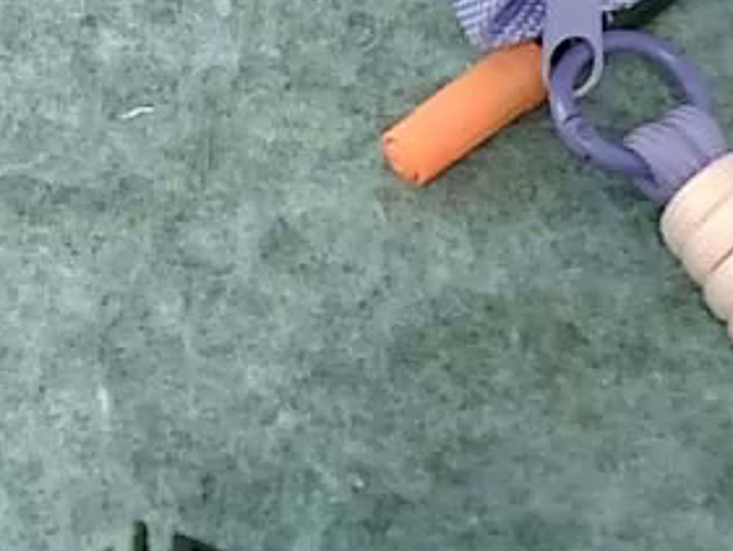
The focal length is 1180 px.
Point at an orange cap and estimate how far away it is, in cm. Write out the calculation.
Location: (499, 87)
Edge pixels: (392, 163), (538, 62)
Span in the image = √((538 - 392)² + (163 - 62)²) = 178 px
True span ≈ 2.5 cm
Depth = focal length · true span / span in the image = 1180 · 2.5 / 178 = 16.6 cm
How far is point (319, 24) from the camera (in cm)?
18.5
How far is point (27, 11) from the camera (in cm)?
18.6
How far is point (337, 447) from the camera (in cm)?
16.9
